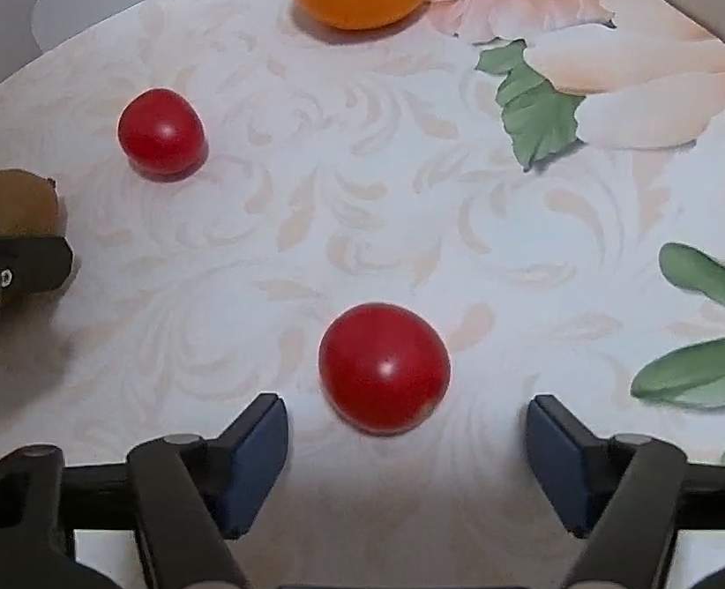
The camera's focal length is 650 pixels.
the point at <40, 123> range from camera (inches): 10.6
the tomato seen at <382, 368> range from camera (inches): 6.1
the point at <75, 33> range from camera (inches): 11.4
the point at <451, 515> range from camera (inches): 6.1
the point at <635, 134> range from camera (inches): 8.1
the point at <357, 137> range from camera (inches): 9.0
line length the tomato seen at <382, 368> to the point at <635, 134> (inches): 4.9
